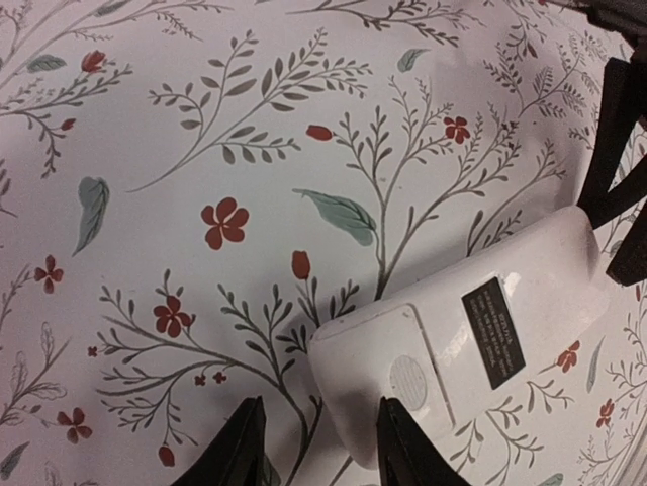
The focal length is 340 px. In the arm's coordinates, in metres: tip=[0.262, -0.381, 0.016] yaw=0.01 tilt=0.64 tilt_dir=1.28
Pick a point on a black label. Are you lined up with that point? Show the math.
Black label: at (486, 308)
Going straight down, the gripper lands at: (311, 401)
Offset right in the image ≈ 0.056 m
Offset up in the image ≈ 0.031 m
Image right, in the arm's axes = (cos(yaw), sin(yaw)) = (cos(0.01), sin(0.01)) = (1.000, 0.010)
Image up, in the arm's axes = (-sin(yaw), cos(yaw)) = (-0.010, 1.000)
Move = offset right × image right + offset up × image up = 0.056 × (1.000, 0.010) + 0.031 × (-0.010, 1.000) = (0.056, 0.032) m
Target = tip + move = (0.262, -0.381) + (0.056, 0.032) = (0.318, -0.349) m
Length of the move = √(0.056² + 0.032²) = 0.064 m
Lined up (within 0.02 m)? 0.064 ≥ 0.02, so no
